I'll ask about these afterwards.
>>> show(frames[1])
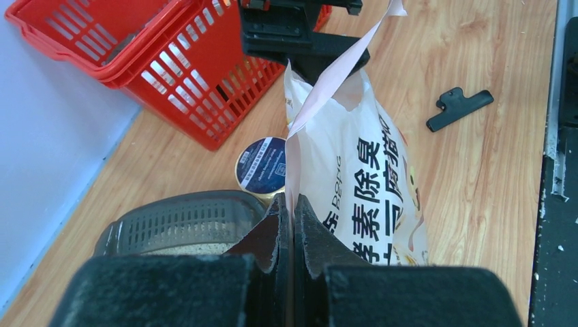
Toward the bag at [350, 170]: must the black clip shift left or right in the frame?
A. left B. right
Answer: A.
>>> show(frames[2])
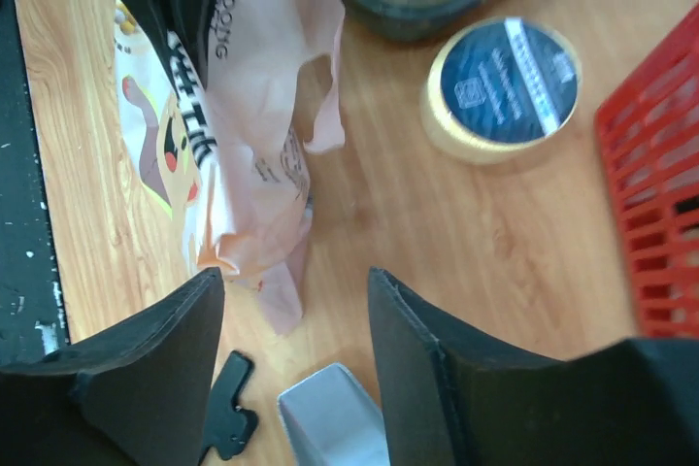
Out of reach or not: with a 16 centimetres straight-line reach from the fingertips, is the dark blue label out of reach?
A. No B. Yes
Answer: B.
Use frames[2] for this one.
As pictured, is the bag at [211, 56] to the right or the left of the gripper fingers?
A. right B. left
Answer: B.
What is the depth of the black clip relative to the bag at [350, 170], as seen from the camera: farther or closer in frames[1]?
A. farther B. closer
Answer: A.
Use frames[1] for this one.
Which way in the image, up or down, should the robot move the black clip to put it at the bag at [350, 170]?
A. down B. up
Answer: A.
